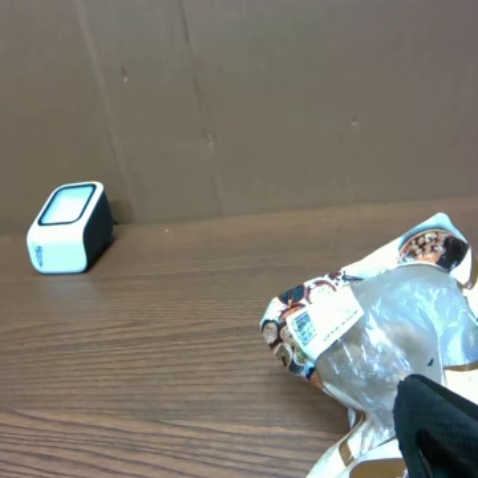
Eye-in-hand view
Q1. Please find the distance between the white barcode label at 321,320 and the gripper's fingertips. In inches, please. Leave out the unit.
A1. 8

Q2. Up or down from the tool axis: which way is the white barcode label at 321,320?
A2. down

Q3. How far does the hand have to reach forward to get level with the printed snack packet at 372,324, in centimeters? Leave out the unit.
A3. 14

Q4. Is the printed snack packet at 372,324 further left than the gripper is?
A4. No

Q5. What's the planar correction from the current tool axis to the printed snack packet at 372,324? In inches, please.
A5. right: 4 and down: 3

